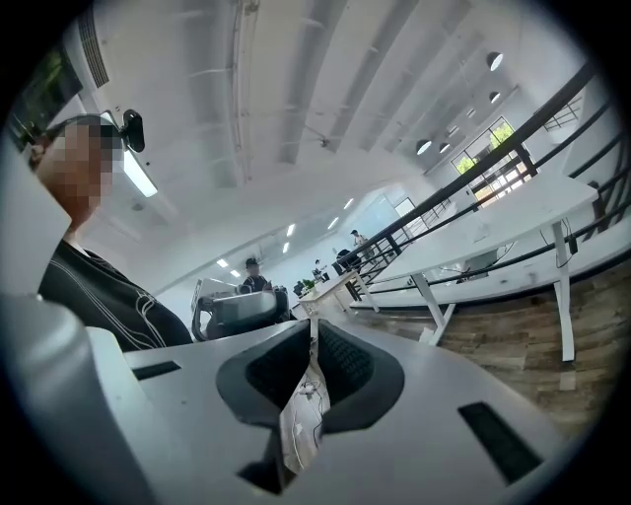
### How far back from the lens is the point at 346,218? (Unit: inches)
The camera is 267.9 inches from the point at 346,218.

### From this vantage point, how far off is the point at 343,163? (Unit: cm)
It's 432.9 centimeters away.

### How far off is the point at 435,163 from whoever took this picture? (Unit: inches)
218.6 inches or so.

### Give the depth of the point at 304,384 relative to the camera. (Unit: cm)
About 150.8 centimeters from the camera.

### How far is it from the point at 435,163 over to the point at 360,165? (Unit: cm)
I get 468.9 centimeters.

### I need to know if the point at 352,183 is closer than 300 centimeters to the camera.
Nope.

